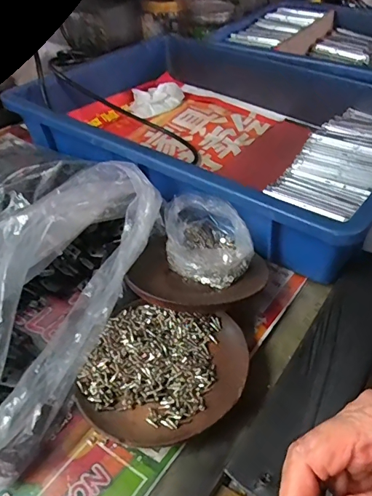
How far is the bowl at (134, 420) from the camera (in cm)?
28.7
